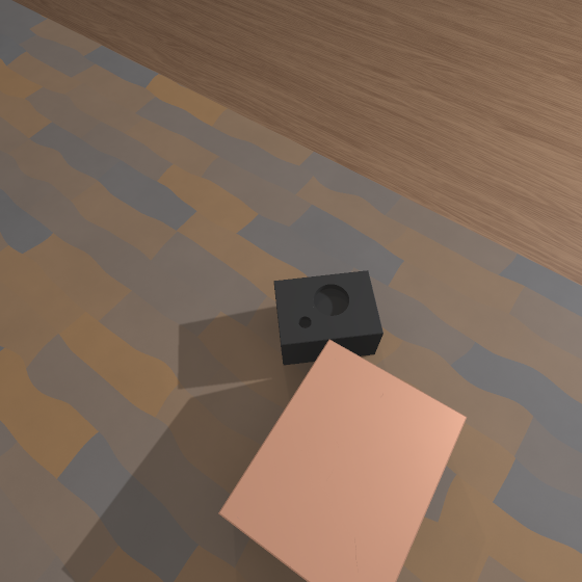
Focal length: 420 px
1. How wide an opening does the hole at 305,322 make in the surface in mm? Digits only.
9
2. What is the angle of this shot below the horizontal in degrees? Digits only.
61
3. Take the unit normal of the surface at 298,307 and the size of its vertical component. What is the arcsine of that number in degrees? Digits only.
90
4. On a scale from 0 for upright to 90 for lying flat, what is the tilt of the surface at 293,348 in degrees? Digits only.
1
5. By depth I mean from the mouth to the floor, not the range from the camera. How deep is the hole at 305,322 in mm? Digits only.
5
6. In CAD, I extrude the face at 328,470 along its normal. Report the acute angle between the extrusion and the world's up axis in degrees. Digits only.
0
